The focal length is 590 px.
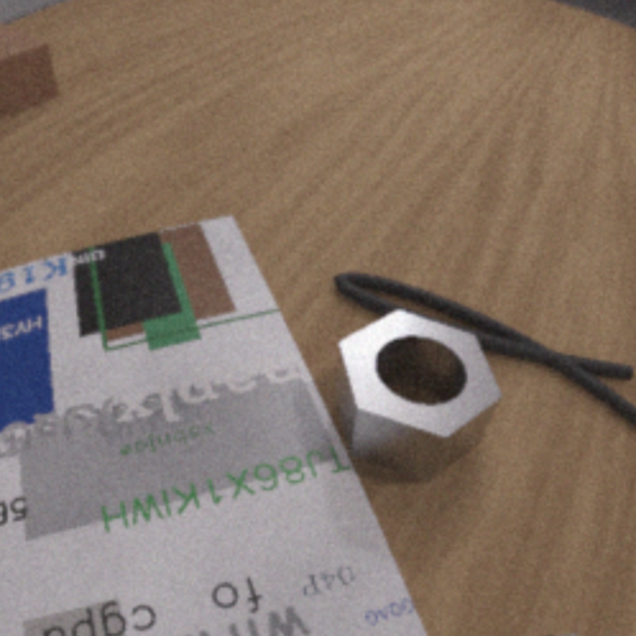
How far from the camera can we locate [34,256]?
21.6cm

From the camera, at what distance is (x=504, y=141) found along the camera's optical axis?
0.317 meters

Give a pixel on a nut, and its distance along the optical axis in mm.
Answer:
(427, 369), 167 mm

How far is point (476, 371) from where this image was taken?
15.1cm

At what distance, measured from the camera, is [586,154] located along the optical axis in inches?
12.71

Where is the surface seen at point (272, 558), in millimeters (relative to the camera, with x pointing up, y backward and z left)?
(-56, -129, 11)

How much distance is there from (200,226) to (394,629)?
168 mm

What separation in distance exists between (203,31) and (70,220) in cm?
31.3

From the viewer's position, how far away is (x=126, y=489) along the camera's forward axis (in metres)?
0.140

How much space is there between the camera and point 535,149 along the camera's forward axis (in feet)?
1.035

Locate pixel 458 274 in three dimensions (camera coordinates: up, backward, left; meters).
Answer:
(0.018, -0.216, -0.052)

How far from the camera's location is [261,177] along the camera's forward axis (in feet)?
0.861

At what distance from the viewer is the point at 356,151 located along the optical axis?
0.943 feet

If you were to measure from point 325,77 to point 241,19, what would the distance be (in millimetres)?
193
